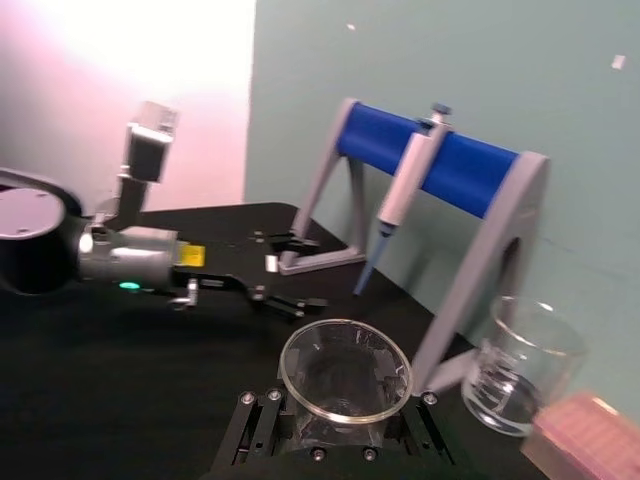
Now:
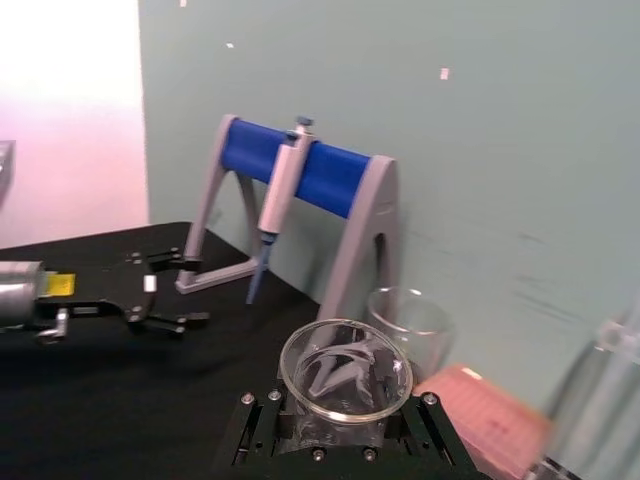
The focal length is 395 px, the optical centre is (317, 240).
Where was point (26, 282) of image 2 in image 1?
[165, 250]
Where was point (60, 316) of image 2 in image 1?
[191, 286]
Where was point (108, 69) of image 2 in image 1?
[224, 48]
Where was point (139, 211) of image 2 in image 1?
[236, 188]
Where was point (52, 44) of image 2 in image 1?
[178, 23]
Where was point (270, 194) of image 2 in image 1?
[396, 184]
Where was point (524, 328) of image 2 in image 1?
out of view
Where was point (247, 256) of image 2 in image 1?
[345, 244]
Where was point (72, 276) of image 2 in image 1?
[202, 248]
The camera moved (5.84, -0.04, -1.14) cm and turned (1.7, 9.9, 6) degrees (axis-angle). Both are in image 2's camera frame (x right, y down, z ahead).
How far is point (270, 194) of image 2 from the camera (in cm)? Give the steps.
Match in image 1: (396, 184)
Lens distortion: small
With the camera's turn undone = (396, 184) rotated by (-1.7, -9.9, -6) degrees = (321, 193)
Disparity in x = 321 - 270 = 51 px
Pixels from centre = 321 - 317 = 4 px
Depth = (focal length * move right - pixels from centre * move ahead) / disparity = (395 * 5.84 - 4 * (-1.14)) / 51 = (2306.8 - (-4.56)) / 51 = 2311.36 / 51 = 45.3 cm
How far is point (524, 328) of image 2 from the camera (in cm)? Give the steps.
Match in image 1: out of view, so can't triangulate
Depth by eye ~ 41.0 cm
